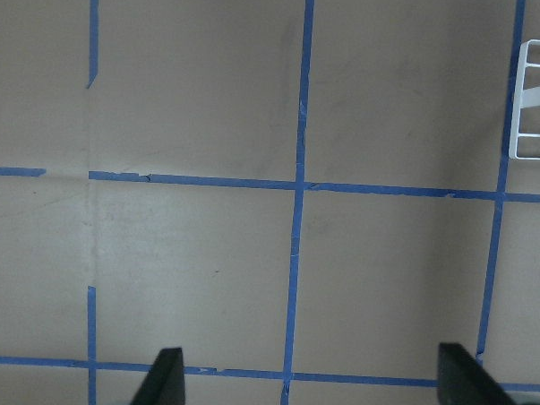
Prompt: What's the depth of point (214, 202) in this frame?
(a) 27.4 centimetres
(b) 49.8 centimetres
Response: b

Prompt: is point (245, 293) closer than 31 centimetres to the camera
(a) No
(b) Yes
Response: a

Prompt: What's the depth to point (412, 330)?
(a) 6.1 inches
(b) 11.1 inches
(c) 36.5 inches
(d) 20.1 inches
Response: d

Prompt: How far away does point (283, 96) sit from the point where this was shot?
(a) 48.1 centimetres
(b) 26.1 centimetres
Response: a

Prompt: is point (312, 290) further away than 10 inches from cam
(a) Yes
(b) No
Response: a

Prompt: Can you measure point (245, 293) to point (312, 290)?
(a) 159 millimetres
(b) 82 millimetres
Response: b

